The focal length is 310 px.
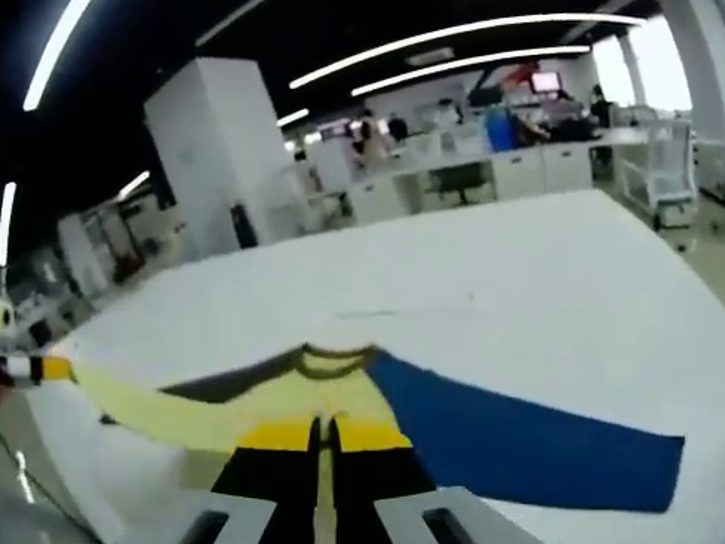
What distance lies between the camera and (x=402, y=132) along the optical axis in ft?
20.470

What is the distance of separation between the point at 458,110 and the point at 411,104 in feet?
3.294

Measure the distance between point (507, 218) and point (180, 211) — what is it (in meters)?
3.426

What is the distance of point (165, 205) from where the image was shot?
3.170m

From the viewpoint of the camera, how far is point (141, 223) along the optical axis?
4.828 meters

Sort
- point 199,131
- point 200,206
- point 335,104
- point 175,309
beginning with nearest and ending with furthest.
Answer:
point 175,309, point 199,131, point 200,206, point 335,104

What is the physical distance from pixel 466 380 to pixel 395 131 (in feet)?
22.055

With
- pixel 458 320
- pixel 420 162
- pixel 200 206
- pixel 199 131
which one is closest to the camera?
pixel 458 320

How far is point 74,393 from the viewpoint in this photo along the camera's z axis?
556 mm

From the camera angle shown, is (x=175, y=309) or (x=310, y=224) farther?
(x=310, y=224)

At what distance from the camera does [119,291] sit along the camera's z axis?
4.519 metres

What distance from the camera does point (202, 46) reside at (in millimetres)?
2320

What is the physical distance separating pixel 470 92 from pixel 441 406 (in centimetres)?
650.4

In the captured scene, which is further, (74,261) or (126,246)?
(126,246)

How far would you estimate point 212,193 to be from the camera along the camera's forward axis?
2.878 meters

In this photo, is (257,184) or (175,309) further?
(257,184)

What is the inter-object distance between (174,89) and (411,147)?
99.77 inches

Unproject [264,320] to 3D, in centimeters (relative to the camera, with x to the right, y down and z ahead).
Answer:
(-22.0, 11.1, 68.4)

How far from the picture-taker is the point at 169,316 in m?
0.903

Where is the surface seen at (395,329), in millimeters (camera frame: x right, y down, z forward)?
(55, 96, 519)

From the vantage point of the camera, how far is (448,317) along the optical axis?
1.649 ft

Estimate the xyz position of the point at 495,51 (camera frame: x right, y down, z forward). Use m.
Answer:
(2.853, -4.426, 4.804)

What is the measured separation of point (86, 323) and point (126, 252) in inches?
182.48
